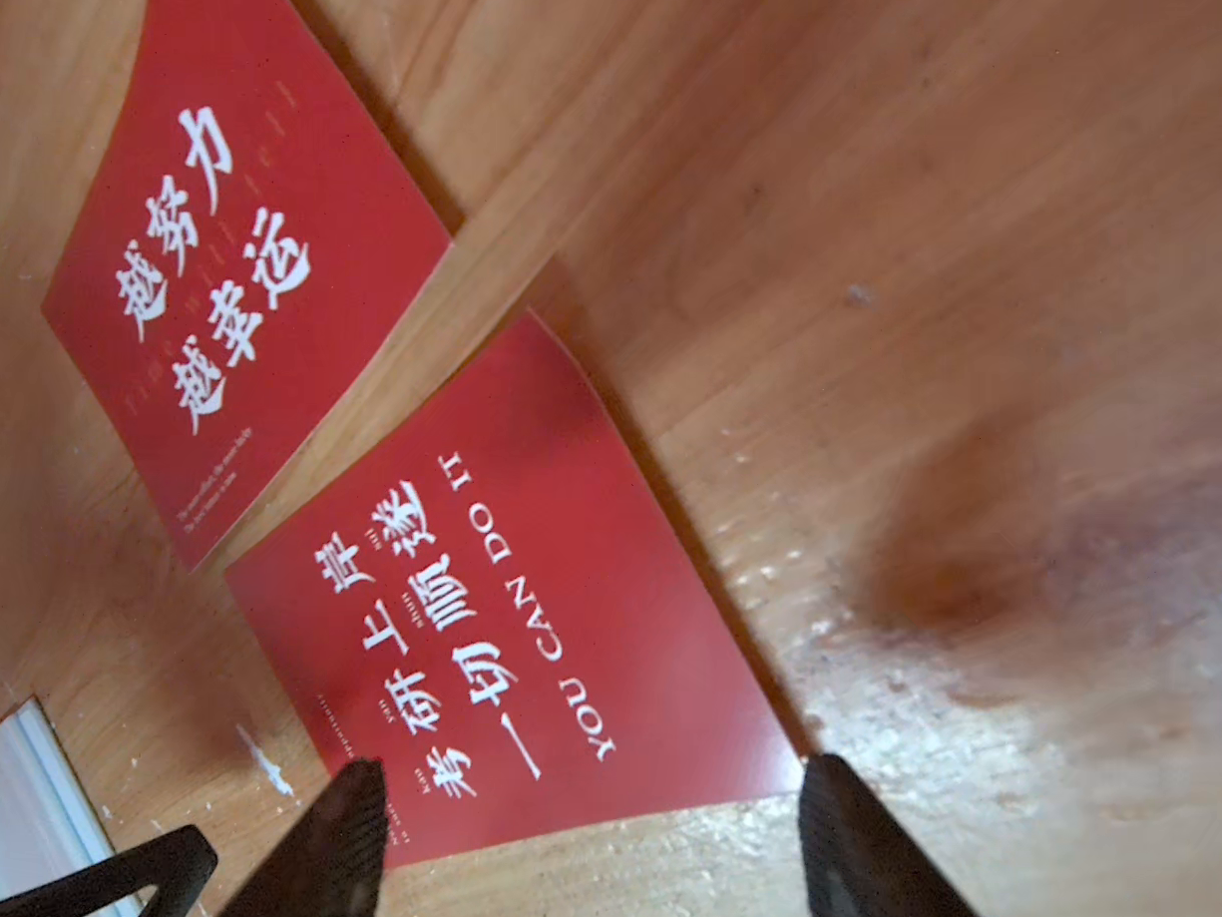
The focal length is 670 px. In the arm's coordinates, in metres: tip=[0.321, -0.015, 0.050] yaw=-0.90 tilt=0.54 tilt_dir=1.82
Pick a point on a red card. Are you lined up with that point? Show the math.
Red card: at (260, 238)
Spot straight below the gripper: (692, 660)
Gap right in the picture ≈ -0.108 m
Gap up in the picture ≈ 0.070 m
Picture right, in the arm's axes = (cos(yaw), sin(yaw)) = (cos(-0.90), sin(-0.90)) = (0.622, -0.783)
Picture up, in the arm's axes = (-sin(yaw), cos(yaw)) = (0.783, 0.622)
Move = gap right × picture right + gap up × picture up = -0.108 × (0.622, -0.783) + 0.070 × (0.783, 0.622) = (-0.012, 0.128) m
New position = tip + move = (0.321, -0.015) + (-0.012, 0.128) = (0.309, 0.113) m
Distance to move = √((-0.012)² + 0.128²) = 0.129 m
Lined up (within 0.02 m)? 0.129 ≥ 0.02, so no
